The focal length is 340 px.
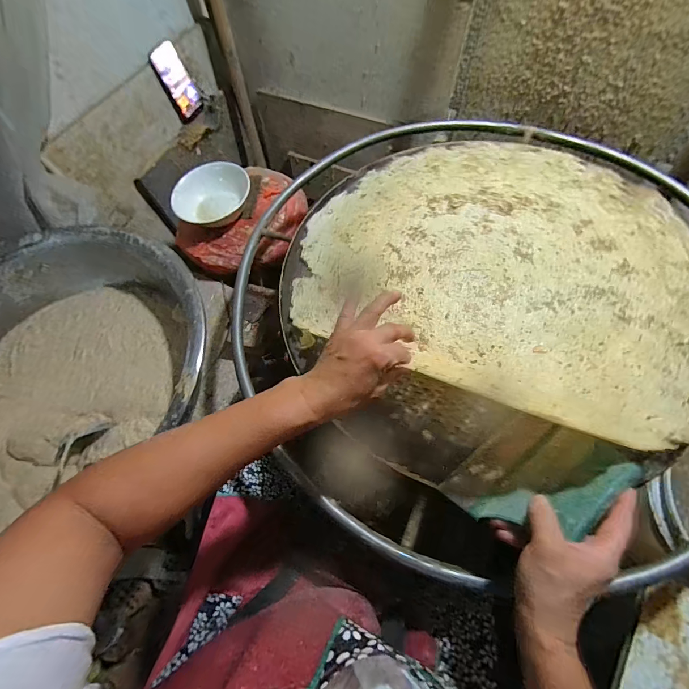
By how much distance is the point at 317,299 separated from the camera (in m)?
0.533

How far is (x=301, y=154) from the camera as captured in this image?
1132mm

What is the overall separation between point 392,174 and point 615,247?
392 mm

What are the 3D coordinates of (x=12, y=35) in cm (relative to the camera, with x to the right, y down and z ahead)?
(-59.3, -55.2, 59.9)

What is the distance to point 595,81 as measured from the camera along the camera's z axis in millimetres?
671

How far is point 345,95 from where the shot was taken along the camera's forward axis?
0.946 meters

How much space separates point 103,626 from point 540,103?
1777 millimetres

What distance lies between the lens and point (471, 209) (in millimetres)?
581

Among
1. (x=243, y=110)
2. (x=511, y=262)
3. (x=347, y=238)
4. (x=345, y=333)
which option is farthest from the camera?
(x=243, y=110)

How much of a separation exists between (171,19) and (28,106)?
420mm

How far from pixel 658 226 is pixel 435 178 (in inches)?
14.35

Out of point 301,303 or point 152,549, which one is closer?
point 301,303

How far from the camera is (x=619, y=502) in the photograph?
32.6 cm

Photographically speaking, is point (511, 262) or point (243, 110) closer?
point (511, 262)

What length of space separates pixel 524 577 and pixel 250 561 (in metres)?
0.406

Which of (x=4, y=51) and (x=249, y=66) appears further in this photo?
(x=249, y=66)

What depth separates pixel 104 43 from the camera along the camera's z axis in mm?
721

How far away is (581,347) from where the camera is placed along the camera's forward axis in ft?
1.497

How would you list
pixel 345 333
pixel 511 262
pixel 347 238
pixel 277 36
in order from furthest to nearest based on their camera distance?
pixel 277 36, pixel 347 238, pixel 511 262, pixel 345 333

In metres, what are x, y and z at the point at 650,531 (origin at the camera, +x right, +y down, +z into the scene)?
(0.501, 0.306, 0.549)

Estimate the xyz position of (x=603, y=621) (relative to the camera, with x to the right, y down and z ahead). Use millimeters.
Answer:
(415, 445, 539)

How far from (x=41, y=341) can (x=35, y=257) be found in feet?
0.584

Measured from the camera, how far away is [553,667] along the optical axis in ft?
0.881
